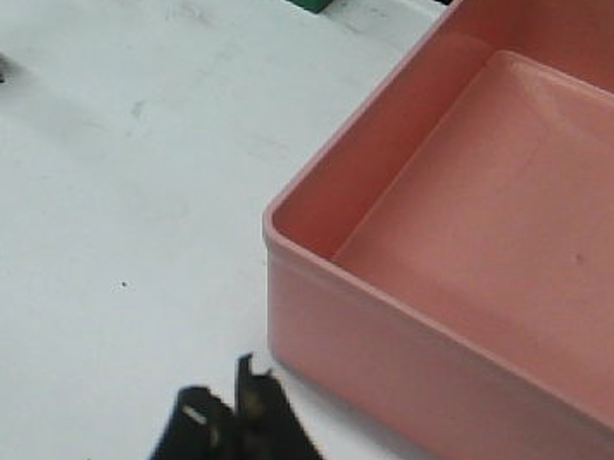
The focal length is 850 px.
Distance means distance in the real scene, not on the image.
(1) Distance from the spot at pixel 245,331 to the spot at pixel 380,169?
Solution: 0.117 m
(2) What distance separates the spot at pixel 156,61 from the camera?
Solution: 0.559 m
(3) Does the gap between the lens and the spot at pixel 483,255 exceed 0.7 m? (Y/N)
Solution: N
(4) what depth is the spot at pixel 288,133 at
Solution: 0.531 m
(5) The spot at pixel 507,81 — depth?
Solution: 0.575 m
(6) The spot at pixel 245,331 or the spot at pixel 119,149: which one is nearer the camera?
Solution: the spot at pixel 245,331
